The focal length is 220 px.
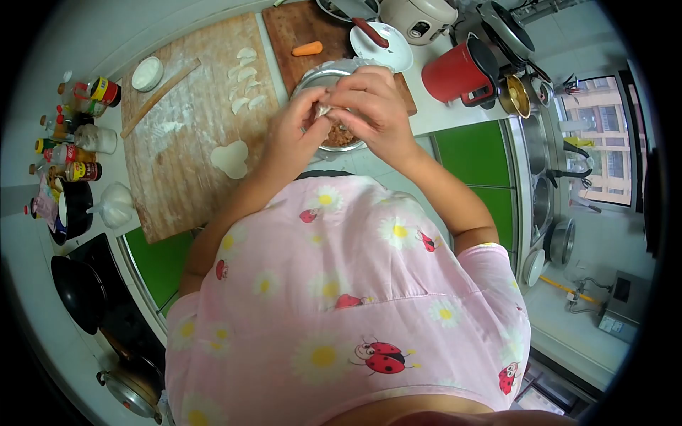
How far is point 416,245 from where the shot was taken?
0.790 ft

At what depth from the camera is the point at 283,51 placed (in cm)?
46.2

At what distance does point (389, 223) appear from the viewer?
26.3 centimetres

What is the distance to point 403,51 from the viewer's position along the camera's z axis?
503 mm

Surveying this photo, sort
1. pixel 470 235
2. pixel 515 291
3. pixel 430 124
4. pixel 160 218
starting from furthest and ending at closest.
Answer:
pixel 430 124 → pixel 160 218 → pixel 470 235 → pixel 515 291

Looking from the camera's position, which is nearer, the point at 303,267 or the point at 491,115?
the point at 303,267

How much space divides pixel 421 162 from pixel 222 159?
0.432 metres

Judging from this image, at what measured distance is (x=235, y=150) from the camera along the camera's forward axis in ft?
1.548

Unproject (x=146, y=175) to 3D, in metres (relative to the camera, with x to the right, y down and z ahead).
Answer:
(-0.494, -0.073, 0.431)

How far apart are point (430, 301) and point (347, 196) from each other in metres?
0.205

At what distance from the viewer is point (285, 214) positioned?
0.921 ft

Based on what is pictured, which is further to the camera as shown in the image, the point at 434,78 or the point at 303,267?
the point at 434,78

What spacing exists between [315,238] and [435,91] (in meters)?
0.607

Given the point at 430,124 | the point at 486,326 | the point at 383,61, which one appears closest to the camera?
the point at 486,326

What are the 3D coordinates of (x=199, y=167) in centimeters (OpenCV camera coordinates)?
(-32.1, -8.7, 46.6)

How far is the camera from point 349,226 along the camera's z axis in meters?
0.283

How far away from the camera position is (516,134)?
66.9 cm

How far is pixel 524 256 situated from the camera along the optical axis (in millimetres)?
736

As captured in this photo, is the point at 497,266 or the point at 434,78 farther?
the point at 434,78

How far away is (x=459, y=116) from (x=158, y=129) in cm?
91.9

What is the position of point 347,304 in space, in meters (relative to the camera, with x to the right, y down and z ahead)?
(0.018, 0.093, 0.184)

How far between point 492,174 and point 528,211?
1553 mm

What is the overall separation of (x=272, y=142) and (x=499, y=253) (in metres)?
0.325
